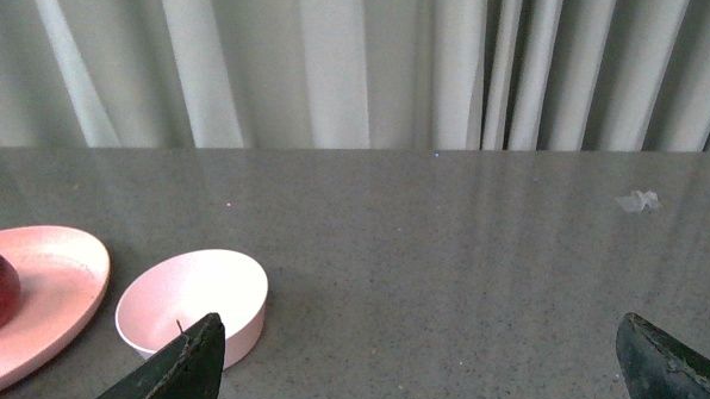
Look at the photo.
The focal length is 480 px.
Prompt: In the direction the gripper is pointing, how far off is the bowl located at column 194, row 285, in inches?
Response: 10.6 inches.

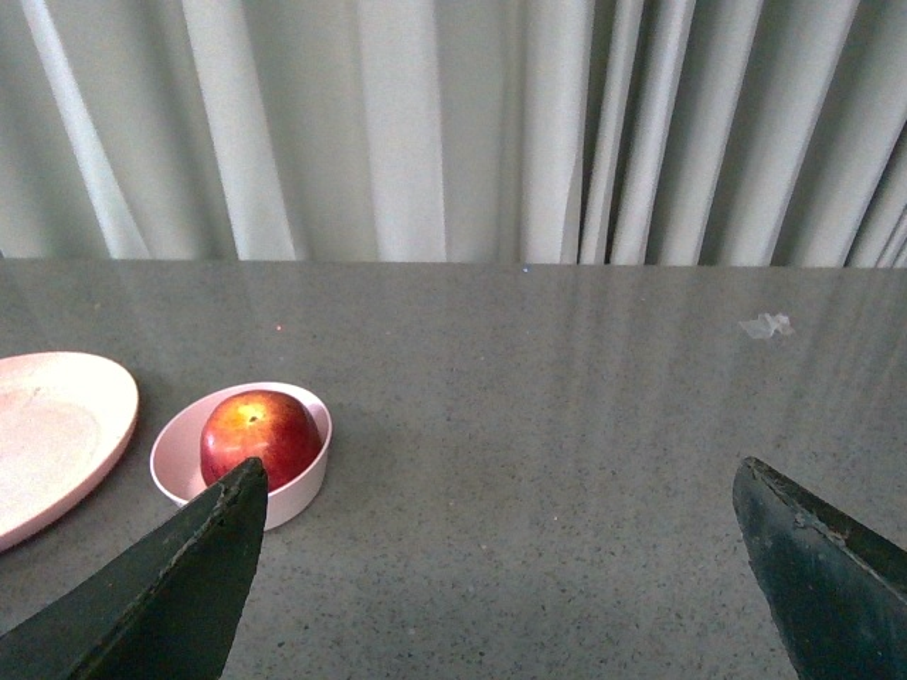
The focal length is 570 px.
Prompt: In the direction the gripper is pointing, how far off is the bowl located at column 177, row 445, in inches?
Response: 9.3 inches.

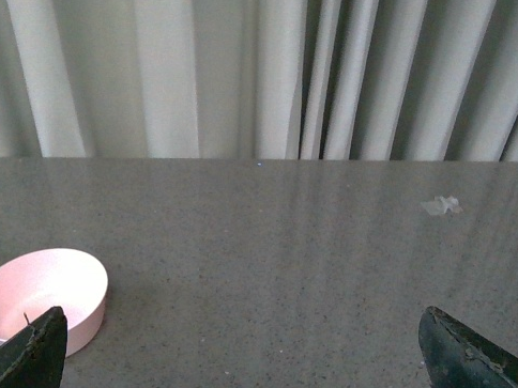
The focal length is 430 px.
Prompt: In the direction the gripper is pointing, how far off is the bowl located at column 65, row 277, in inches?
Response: 10.8 inches.

